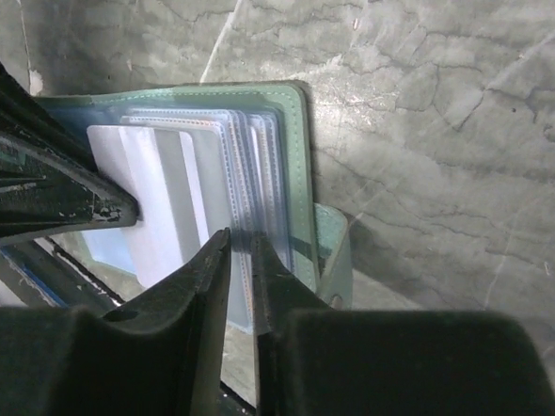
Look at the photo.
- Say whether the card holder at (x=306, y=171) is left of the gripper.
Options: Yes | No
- No
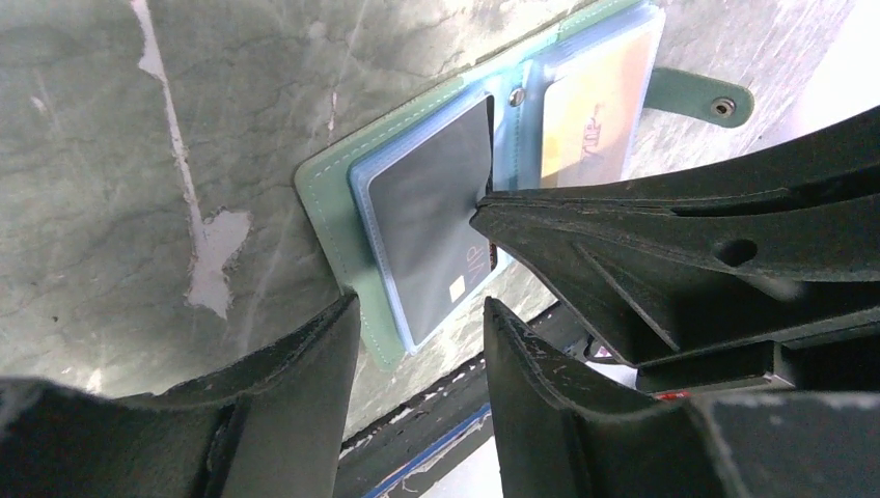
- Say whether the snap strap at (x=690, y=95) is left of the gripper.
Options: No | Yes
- No
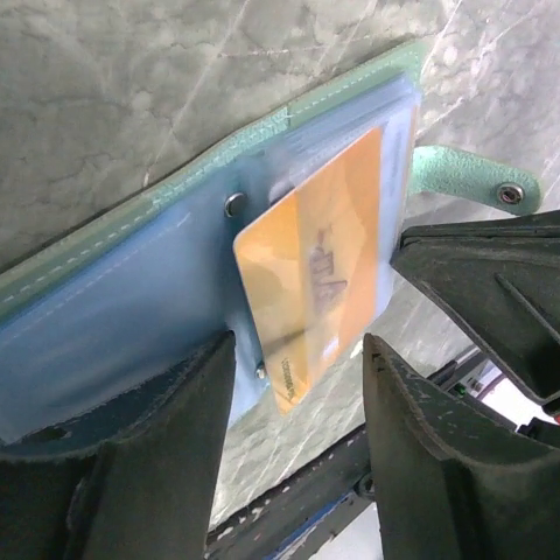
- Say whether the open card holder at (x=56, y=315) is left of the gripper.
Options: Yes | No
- Yes
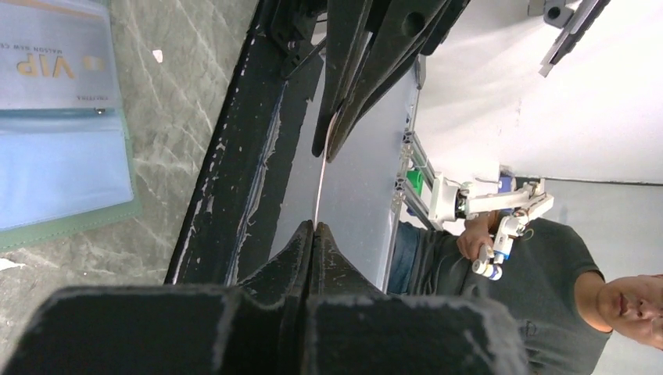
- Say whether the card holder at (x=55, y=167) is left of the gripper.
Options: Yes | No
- Yes
